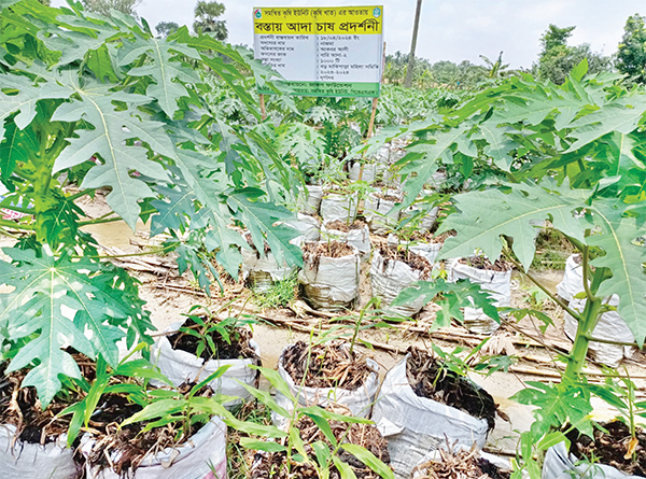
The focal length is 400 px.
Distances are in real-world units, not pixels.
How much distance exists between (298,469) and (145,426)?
43 cm

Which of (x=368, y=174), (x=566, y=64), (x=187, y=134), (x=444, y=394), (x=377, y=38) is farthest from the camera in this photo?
(x=566, y=64)

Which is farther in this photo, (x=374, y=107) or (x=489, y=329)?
(x=374, y=107)

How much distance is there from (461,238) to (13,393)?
136 cm

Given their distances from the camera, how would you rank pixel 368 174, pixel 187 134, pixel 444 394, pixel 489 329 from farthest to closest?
pixel 368 174 → pixel 489 329 → pixel 444 394 → pixel 187 134

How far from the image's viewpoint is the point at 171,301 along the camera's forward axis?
8.91 feet

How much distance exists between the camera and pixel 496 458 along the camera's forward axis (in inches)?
48.5

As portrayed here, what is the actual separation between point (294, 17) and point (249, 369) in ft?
8.98

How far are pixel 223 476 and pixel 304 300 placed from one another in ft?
4.96

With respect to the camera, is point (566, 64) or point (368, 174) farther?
point (566, 64)

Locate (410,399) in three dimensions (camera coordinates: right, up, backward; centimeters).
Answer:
(31, -56, -139)

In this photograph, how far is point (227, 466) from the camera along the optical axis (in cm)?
144

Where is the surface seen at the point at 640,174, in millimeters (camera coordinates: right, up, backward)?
(679, 138, -851)

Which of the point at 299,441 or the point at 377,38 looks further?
the point at 377,38

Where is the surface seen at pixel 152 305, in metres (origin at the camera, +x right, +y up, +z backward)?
(-1.15, -0.44, -2.67)

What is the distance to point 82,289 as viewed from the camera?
36.4 inches

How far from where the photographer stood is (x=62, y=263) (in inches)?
38.0

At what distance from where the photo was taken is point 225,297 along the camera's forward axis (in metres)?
2.70

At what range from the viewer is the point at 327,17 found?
10.0 ft

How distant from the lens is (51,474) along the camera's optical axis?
1173 mm

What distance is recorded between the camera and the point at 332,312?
264 cm

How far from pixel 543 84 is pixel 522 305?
2223 millimetres

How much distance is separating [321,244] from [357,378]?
4.22 ft
